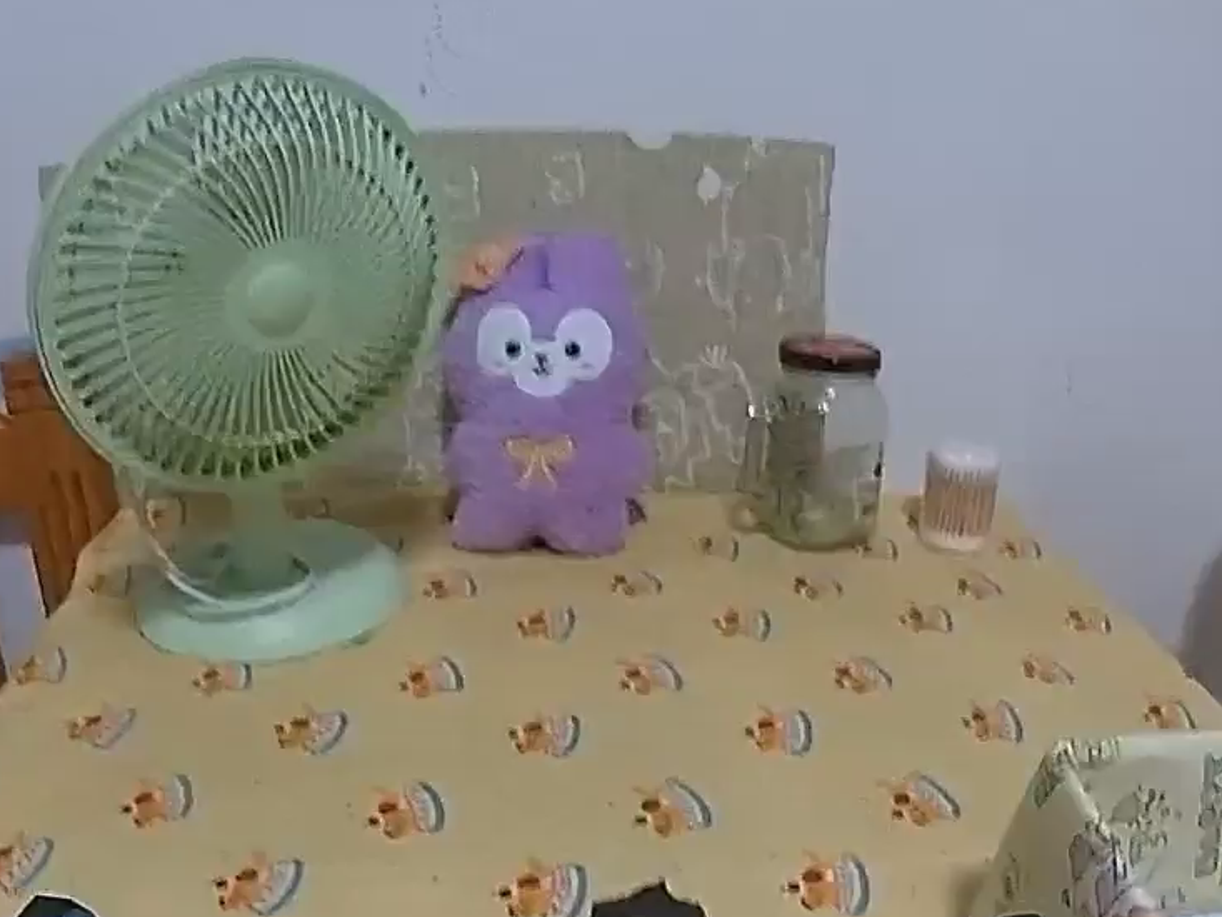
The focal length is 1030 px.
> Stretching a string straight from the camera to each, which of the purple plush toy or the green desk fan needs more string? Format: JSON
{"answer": "the purple plush toy"}
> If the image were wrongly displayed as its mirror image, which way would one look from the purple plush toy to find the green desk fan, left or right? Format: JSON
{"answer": "right"}
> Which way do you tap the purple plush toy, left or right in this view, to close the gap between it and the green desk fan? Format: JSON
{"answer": "left"}
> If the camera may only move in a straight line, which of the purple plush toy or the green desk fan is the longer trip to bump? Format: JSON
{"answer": "the purple plush toy"}
